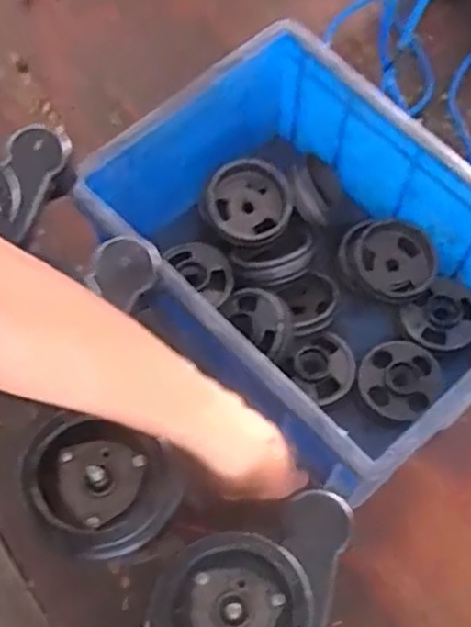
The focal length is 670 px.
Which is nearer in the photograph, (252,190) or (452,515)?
(452,515)

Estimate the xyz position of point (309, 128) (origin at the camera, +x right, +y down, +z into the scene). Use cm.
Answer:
(8.9, -20.4, 83.5)

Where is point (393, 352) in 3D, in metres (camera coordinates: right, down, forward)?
(0.167, 0.045, 0.705)

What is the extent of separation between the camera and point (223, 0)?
1.013m

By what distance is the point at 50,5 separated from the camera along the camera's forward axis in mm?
1010

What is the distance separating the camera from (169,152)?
30.47 inches

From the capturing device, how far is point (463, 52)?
3.103 ft

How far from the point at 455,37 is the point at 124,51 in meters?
0.436

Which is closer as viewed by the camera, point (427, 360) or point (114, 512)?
point (114, 512)

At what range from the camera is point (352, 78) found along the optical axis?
730mm

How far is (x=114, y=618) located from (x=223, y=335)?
11.53 inches

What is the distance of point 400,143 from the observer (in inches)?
27.83

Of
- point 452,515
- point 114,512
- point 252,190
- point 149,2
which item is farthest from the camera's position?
point 149,2

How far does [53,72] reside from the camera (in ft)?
3.181

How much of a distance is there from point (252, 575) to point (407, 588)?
0.242 metres

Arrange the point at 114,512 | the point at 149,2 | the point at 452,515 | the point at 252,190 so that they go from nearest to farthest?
the point at 114,512
the point at 452,515
the point at 252,190
the point at 149,2

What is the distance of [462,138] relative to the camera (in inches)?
35.41

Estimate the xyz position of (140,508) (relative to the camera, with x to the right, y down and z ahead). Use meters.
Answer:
(-0.070, 0.145, 0.478)

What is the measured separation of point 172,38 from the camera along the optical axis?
3.229 feet

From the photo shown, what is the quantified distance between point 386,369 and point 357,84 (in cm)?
28.5

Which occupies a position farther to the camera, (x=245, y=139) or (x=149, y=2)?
(x=149, y=2)

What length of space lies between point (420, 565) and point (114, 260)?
416mm
